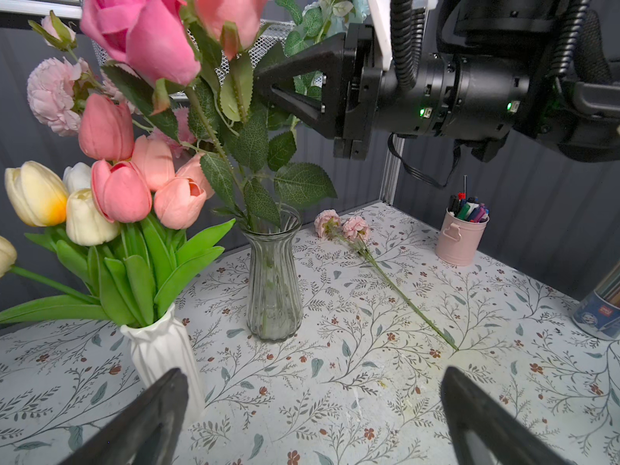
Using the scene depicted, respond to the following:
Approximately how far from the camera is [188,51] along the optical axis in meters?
0.152

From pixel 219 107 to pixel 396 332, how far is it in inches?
17.62

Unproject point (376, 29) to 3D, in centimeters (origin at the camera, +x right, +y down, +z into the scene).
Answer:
(4.2, -12.1, 16.4)

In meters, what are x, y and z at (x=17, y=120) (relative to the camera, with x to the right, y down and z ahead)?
(-0.444, -0.159, 0.396)

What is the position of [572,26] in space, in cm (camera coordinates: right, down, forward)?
(16.1, -11.8, 15.7)

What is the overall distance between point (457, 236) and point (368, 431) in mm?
454

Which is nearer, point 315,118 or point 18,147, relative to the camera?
point 315,118

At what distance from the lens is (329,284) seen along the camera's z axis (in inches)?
22.96

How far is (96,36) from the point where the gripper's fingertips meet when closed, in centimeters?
17.7

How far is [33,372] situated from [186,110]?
0.473 metres

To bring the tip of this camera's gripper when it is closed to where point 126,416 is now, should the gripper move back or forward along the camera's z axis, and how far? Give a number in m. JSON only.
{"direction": "back", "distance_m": 0.025}

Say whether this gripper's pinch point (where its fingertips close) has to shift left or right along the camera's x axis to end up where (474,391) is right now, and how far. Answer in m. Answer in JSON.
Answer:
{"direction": "right", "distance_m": 0.049}

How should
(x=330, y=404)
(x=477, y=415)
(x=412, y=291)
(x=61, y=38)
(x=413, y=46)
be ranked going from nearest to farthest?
(x=477, y=415) < (x=413, y=46) < (x=61, y=38) < (x=330, y=404) < (x=412, y=291)

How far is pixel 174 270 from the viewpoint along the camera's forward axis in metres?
0.245

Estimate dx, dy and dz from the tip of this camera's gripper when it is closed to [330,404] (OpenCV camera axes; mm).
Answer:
(30, 184, 284)

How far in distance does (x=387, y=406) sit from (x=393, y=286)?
0.248 metres

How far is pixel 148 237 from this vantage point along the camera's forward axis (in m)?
0.230

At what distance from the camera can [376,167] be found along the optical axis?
2.994ft

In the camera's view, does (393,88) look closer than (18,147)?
Yes

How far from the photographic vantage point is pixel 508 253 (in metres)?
0.714

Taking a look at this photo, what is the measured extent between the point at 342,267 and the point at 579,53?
51.1cm

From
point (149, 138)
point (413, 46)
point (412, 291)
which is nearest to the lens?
point (413, 46)

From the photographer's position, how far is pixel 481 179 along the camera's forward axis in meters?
0.721

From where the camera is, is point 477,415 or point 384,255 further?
point 384,255

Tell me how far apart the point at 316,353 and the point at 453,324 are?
0.273m

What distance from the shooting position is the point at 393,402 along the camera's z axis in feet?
1.263

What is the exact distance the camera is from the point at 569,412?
378 millimetres
